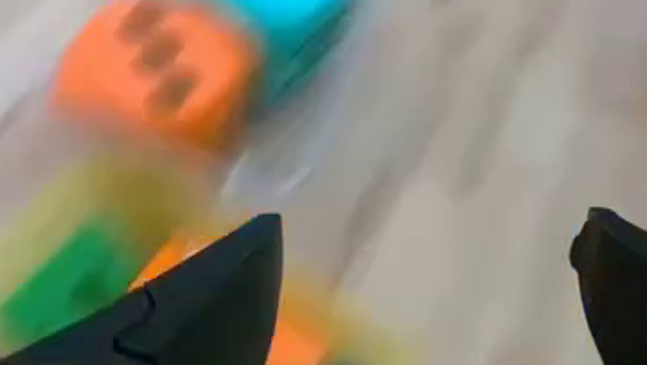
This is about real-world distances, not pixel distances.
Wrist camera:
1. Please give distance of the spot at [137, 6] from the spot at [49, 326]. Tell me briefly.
Roughly 15.0 centimetres in a straight line.
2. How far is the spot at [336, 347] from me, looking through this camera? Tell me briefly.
Estimated at 31.9 centimetres.
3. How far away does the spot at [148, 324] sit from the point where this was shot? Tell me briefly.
About 6.9 centimetres.
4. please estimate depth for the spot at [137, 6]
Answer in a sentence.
I'd say 27.9 centimetres.
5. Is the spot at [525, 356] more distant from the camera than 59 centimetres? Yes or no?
no
